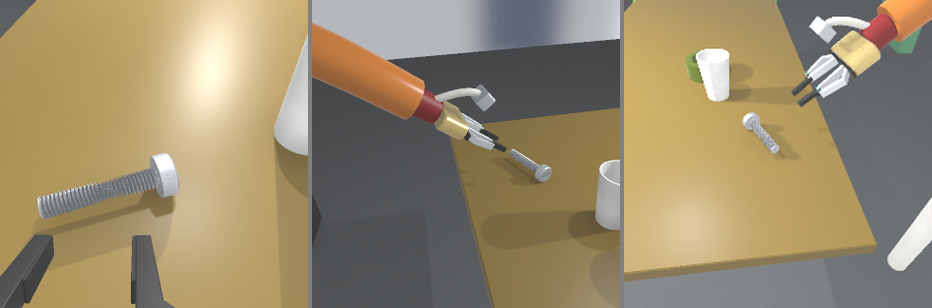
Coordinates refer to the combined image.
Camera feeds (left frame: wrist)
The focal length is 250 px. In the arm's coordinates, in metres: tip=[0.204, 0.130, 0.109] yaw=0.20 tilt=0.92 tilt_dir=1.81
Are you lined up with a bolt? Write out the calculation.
Bolt: at (131, 183)
Spot straight below the gripper: (115, 288)
Error right in the image ≈ 0.012 m
Error up in the image ≈ 0.074 m
Image right, in the arm's axes = (cos(yaw), sin(yaw)) = (cos(0.20), sin(0.20)) = (0.980, 0.199)
Image up, in the arm's axes = (-sin(yaw), cos(yaw)) = (-0.199, 0.980)
Move = error right × image right + error up × image up = 0.012 × (0.980, 0.199) + 0.074 × (-0.199, 0.980) = (-0.003, 0.075) m
Target = tip + move = (0.204, 0.130) + (-0.003, 0.075) = (0.201, 0.205) m
Distance to move = √((-0.003)² + 0.075²) = 0.075 m
Lined up (within 0.02 m)? 0.075 ≥ 0.02, so no
